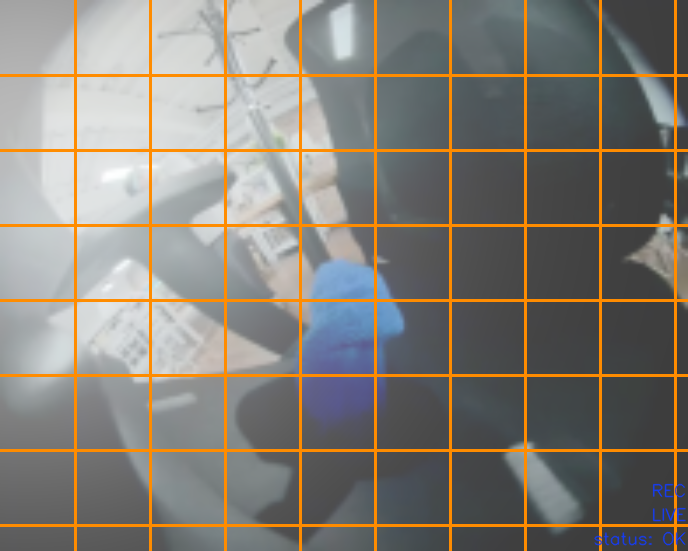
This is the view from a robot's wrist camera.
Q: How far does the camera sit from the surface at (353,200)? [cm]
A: It's 21.3 centimetres away.
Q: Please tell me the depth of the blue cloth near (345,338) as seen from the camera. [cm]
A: Maybe 6.3 centimetres.
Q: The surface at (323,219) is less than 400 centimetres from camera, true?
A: Yes
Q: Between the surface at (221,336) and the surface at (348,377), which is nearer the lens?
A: The surface at (348,377) is closer to the camera.
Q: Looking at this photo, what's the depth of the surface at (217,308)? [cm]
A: That's 14.0 centimetres.
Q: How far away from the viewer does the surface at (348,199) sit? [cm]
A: Estimated at 21.5 centimetres.
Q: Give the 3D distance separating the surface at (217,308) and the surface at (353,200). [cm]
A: Roughly 20.9 centimetres.
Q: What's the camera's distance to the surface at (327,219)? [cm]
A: About 245.4 centimetres from the camera.
